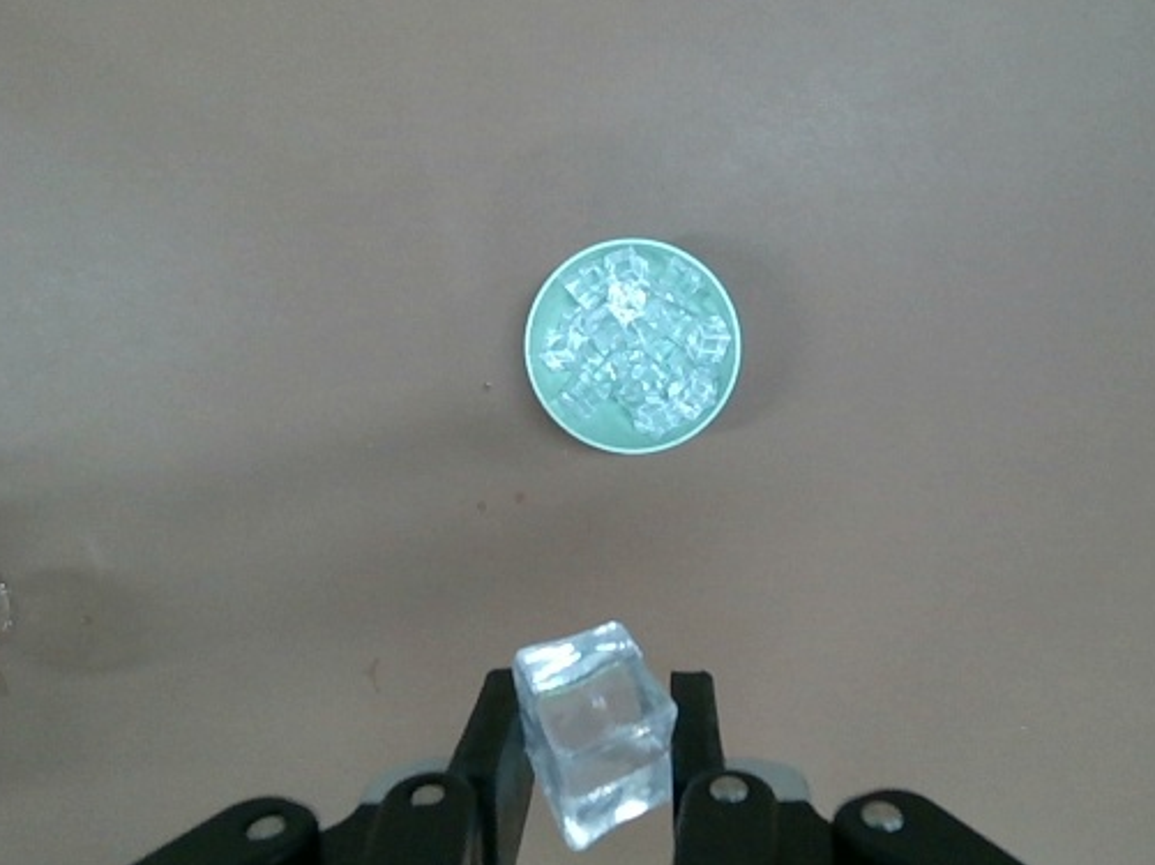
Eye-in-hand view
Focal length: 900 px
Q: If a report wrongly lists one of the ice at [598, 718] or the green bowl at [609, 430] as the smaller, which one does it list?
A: The green bowl.
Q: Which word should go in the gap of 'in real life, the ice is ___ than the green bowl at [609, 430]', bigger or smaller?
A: Smaller.
